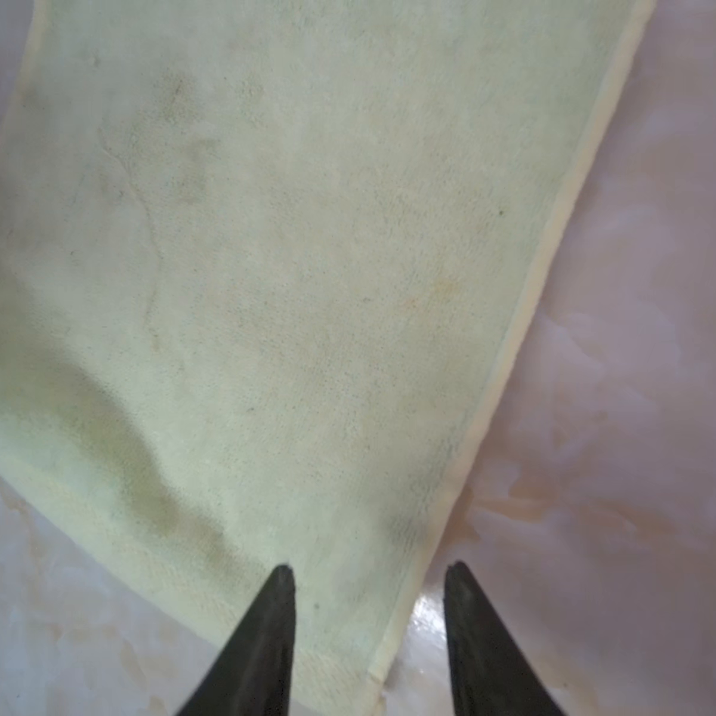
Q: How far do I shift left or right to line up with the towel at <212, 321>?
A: Estimate: 2.4 inches to the left.
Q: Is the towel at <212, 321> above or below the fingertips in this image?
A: The towel at <212, 321> appears above the fingertips in the image.
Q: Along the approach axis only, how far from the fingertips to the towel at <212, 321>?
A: 3.5 inches or so.
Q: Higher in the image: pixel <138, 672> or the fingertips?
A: In the image, the fingertips appear higher than pixel <138, 672>.
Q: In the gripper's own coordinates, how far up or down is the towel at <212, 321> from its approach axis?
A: Move 1.1 inches up.
